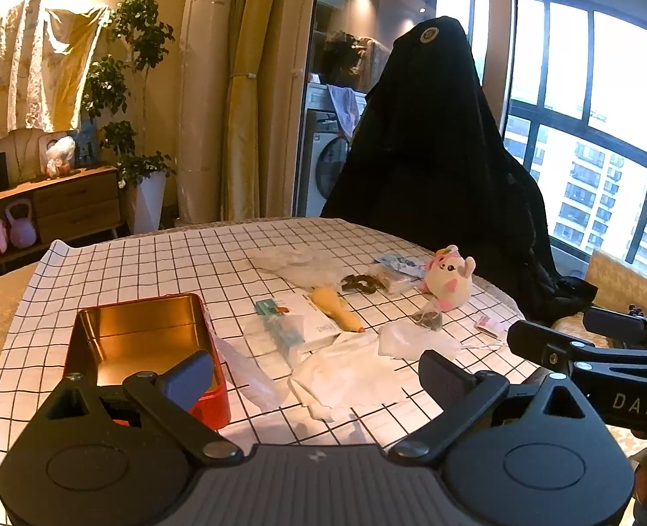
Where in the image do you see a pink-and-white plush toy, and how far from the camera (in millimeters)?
[448,279], 539 millimeters

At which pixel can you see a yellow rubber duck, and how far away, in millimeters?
(335, 310), 493 millimeters

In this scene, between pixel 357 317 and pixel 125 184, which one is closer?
pixel 357 317

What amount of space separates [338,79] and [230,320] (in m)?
2.28

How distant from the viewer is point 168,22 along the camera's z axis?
134.1 centimetres

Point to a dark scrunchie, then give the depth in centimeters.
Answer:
(359, 284), 58.3 centimeters

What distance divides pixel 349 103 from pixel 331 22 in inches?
33.28

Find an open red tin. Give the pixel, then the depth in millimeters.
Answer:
(141,334), 399 millimeters

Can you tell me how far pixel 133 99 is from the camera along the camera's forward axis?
1488mm

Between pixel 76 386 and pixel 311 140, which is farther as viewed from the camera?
pixel 311 140

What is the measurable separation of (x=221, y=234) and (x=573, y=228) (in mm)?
2684

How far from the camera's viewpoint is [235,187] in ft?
5.83

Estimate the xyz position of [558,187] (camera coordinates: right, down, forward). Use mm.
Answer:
(1911, -630, 2103)

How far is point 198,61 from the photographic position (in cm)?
147.4

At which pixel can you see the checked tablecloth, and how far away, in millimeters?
[145,264], 596 millimeters

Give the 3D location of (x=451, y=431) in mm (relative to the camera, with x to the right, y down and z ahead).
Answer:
(28, 36, 60)

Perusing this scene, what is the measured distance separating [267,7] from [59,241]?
5.202 ft

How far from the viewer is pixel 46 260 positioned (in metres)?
0.52

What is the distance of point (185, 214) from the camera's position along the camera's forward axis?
190.2 cm

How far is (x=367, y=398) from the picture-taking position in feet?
1.20

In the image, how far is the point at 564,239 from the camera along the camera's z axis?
217.5 centimetres

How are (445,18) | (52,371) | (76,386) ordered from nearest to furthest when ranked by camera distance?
(76,386) → (52,371) → (445,18)
